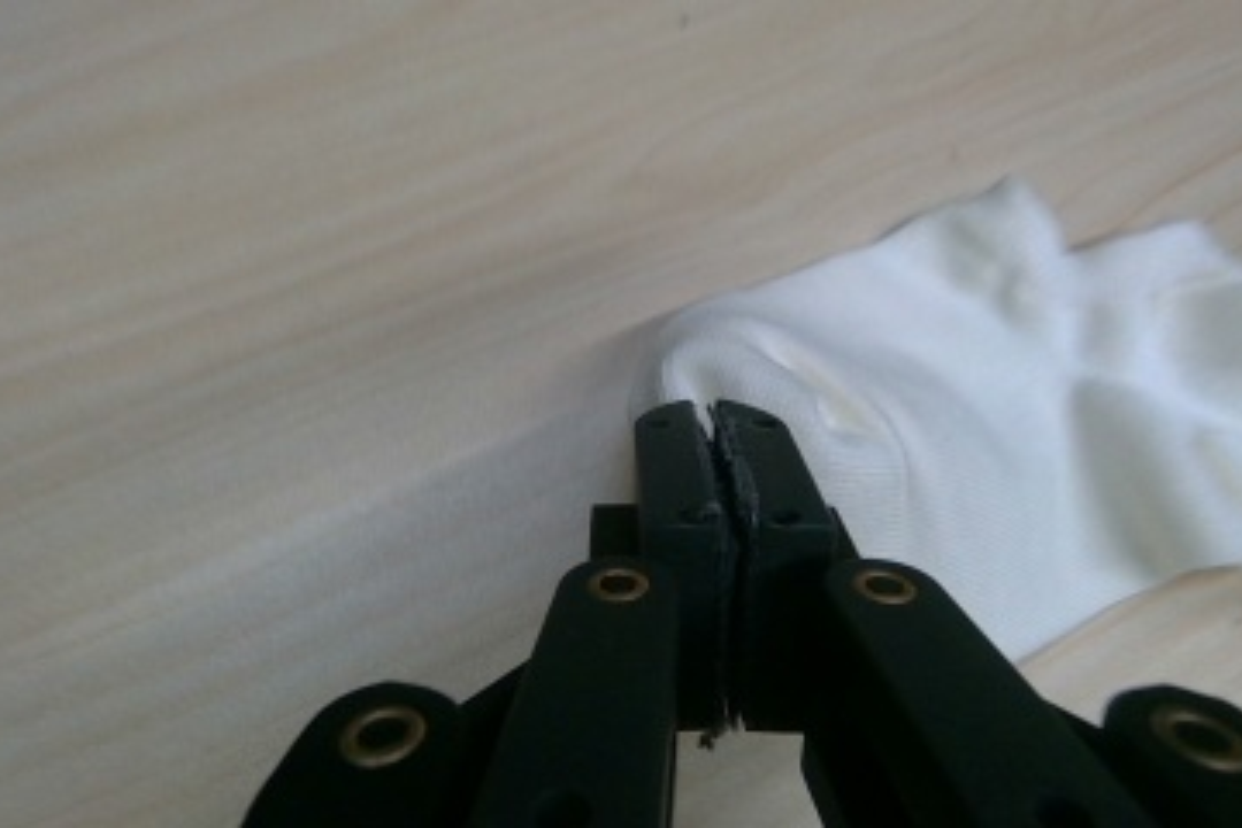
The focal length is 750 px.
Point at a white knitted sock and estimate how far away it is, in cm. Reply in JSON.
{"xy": [1067, 412], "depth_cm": 13.8}
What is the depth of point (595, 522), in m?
0.091
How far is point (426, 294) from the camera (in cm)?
14.1
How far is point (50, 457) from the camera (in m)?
0.123
